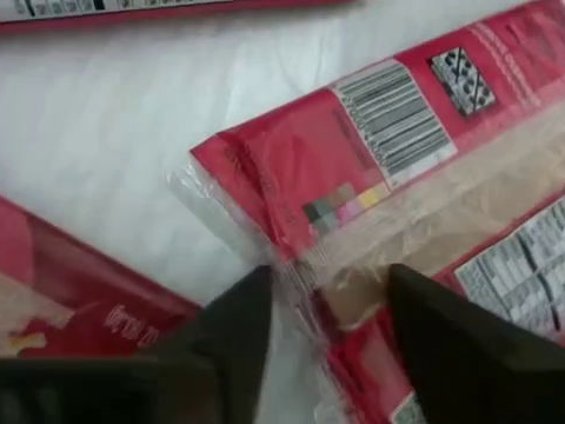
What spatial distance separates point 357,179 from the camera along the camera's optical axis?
102 millimetres

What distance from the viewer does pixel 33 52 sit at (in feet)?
0.337

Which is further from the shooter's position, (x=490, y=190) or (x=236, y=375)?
(x=490, y=190)

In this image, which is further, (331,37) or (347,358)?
(331,37)

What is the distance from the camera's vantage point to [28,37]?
0.105 meters

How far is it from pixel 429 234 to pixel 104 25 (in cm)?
11.1

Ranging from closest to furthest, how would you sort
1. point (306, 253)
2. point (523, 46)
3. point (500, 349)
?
point (500, 349), point (306, 253), point (523, 46)

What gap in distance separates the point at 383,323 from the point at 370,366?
11 mm

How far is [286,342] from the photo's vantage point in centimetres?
10.4

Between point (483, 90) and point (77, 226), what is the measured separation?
0.407 ft

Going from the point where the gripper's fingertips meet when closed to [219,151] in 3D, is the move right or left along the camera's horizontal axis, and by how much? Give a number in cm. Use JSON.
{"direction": "left", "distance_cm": 3.0}

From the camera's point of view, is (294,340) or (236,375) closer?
(236,375)

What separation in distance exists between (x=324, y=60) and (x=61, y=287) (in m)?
0.102

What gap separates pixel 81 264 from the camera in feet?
0.303

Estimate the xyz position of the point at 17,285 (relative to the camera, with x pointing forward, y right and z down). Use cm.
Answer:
(8.6, -6.0, 1.7)

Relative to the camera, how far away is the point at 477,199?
0.110 metres

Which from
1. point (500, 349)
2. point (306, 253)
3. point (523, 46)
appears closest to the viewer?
point (500, 349)

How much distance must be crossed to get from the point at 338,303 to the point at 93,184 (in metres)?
0.071

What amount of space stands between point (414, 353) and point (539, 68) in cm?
10.3

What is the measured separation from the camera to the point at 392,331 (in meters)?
0.100

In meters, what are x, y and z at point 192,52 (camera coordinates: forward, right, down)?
(0.115, -0.027, -0.048)

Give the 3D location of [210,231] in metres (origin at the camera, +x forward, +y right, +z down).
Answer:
(0.104, -0.020, 0.005)

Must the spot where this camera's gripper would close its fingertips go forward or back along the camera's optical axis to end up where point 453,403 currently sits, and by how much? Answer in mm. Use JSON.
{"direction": "back", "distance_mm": 39}

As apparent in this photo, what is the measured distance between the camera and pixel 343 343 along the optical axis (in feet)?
0.317

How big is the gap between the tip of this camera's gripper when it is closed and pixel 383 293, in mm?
16

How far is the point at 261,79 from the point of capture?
0.391ft

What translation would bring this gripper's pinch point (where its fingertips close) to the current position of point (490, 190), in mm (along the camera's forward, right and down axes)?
(2, 49, -26)
